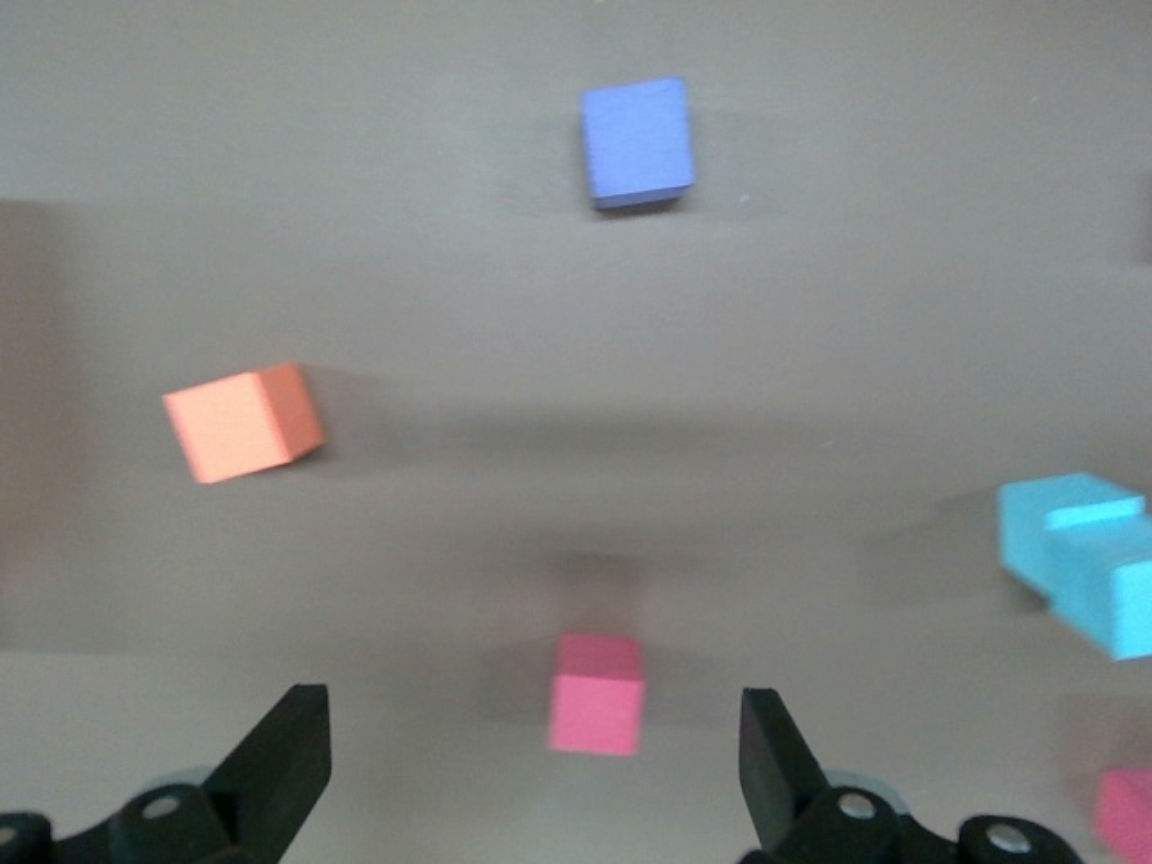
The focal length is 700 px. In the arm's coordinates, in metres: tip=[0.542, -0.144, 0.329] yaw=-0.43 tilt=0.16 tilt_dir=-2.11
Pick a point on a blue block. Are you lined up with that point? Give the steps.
Blue block: at (638, 134)
Going straight down, the gripper lands at: (575, 409)
Offset right in the image ≈ 0.040 m
Offset up in the image ≈ 0.170 m
Image right, in the arm's axes = (cos(yaw), sin(yaw)) = (cos(-0.43), sin(-0.43)) = (0.909, -0.417)
Image up, in the arm's axes = (-sin(yaw), cos(yaw)) = (0.417, 0.909)
Move = offset right × image right + offset up × image up = 0.040 × (0.909, -0.417) + 0.170 × (0.417, 0.909) = (0.107, 0.138) m
Goal = tip + move = (0.542, -0.144) + (0.107, 0.138) = (0.649, -0.006) m
Distance to move = √(0.107² + 0.138²) = 0.175 m
Lined up (within 0.02 m)? 0.175 ≥ 0.02, so no
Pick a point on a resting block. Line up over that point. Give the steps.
Resting block: at (598, 684)
Going straight down, the gripper lands at: (575, 409)
Offset right in the image ≈ 0.014 m
Offset up in the image ≈ -0.179 m
Image right, in the arm's axes = (cos(yaw), sin(yaw)) = (cos(-0.43), sin(-0.43)) = (0.909, -0.417)
Image up, in the arm's axes = (-sin(yaw), cos(yaw)) = (0.417, 0.909)
Move = offset right × image right + offset up × image up = 0.014 × (0.909, -0.417) + (-0.179) × (0.417, 0.909) = (-0.062, -0.169) m
Goal = tip + move = (0.542, -0.144) + (-0.062, -0.169) = (0.480, -0.313) m
Distance to move = √((-0.062)² + (-0.169)²) = 0.180 m
Lined up to begin with (within 0.02 m)? 0.180 ≥ 0.02, so no
